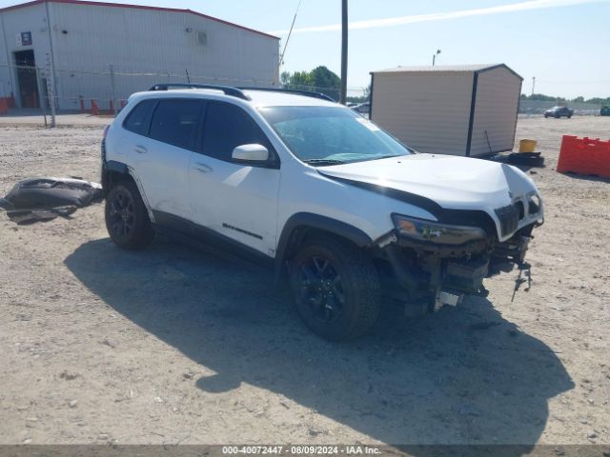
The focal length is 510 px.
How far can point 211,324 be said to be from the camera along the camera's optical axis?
423 cm

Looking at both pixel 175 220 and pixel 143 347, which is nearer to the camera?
pixel 143 347

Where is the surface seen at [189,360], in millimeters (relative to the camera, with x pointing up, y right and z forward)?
(-952, -835, 3660)

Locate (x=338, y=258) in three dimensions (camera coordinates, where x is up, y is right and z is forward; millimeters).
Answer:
(-219, 247, 3705)

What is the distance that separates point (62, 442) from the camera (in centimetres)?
278

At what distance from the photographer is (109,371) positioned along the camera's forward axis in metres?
3.47

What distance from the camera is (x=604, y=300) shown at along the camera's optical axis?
4867mm

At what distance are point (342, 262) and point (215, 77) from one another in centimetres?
3862

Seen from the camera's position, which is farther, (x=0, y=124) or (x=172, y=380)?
(x=0, y=124)

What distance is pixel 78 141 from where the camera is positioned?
1616 centimetres

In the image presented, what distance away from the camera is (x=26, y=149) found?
44.0ft

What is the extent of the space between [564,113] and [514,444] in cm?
5962

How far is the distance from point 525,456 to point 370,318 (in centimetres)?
131

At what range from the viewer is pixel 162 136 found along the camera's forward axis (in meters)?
5.26

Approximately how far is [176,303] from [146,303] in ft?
0.88

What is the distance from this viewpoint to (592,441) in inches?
115

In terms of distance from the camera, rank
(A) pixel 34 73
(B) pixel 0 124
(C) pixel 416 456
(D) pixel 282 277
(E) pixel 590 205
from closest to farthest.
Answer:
(C) pixel 416 456, (D) pixel 282 277, (E) pixel 590 205, (B) pixel 0 124, (A) pixel 34 73

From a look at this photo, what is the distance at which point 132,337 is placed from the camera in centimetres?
396

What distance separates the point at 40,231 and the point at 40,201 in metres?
1.06

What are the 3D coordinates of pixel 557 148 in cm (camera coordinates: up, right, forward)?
(317, 994, 2002)

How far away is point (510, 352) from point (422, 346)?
662 mm

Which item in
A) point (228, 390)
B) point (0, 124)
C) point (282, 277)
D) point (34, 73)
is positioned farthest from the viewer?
point (34, 73)
